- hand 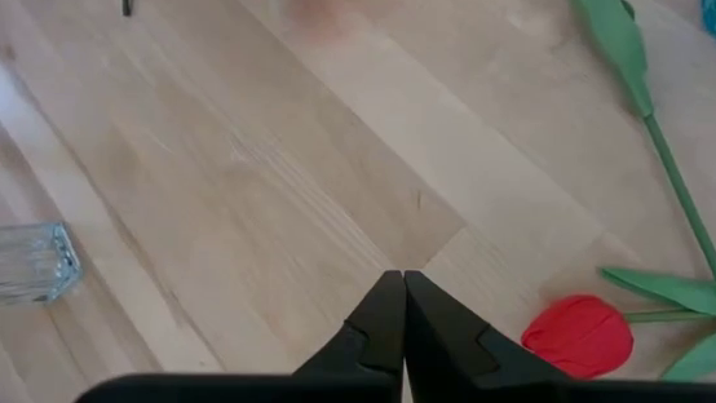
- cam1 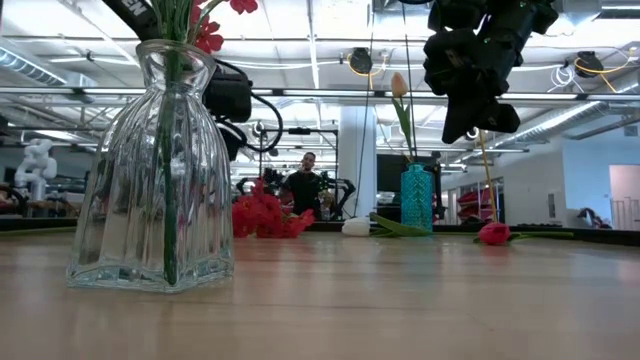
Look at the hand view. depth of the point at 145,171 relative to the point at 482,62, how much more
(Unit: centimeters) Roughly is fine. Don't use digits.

nine centimetres

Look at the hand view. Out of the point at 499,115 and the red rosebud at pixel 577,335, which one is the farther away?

the point at 499,115

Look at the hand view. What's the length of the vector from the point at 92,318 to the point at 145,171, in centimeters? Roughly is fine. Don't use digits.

thirteen centimetres

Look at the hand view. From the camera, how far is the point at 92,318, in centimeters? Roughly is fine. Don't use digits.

thirty-four centimetres

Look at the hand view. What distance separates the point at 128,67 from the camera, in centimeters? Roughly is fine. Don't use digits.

thirty-four centimetres

